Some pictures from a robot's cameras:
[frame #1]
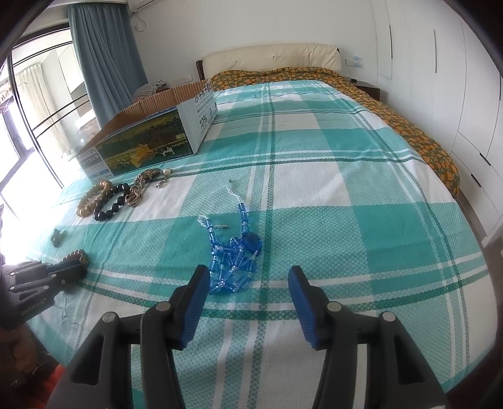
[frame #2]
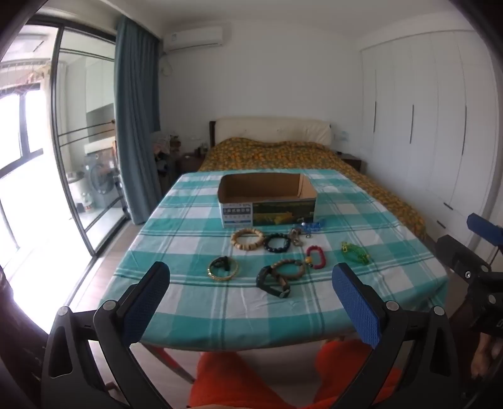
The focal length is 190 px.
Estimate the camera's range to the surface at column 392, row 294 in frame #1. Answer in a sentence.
The depth is 10.0 cm.
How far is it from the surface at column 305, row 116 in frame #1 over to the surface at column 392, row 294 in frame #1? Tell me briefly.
About 32.2 cm, straight-line.
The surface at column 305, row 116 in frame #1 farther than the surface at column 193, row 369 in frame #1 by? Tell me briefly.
About 21.9 cm further away.
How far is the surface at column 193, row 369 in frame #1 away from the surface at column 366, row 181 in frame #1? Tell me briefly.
Just about 22.8 cm.
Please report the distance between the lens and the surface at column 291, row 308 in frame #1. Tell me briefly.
About 11.5 cm.
